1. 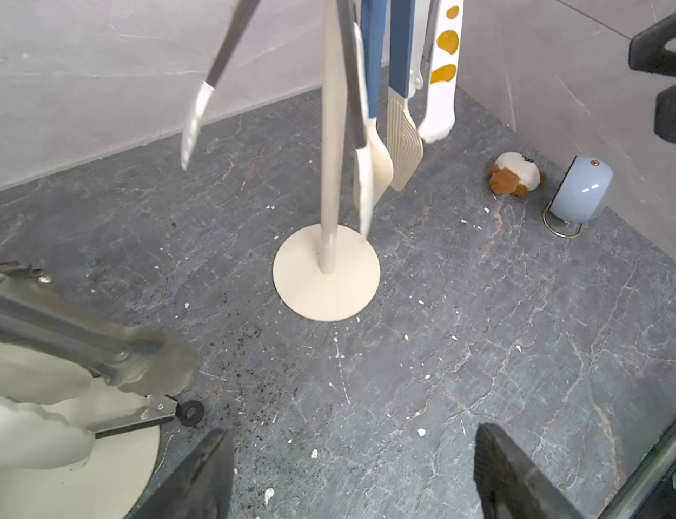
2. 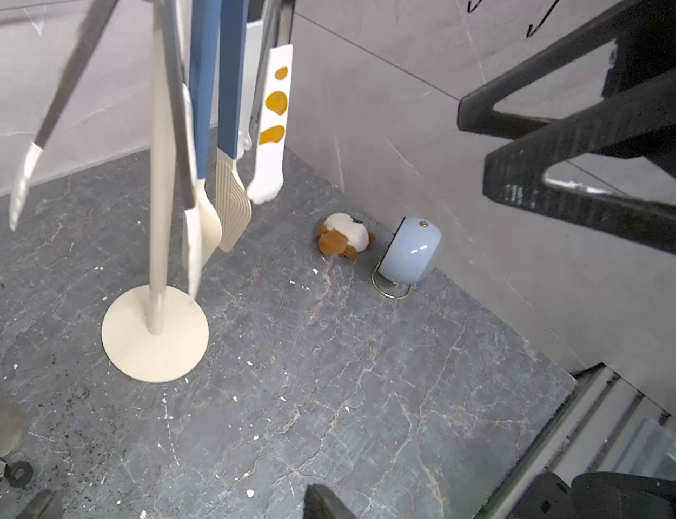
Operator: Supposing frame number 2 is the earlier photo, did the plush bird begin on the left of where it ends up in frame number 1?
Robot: Yes.
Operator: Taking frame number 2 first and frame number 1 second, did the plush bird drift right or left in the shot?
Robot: Right.
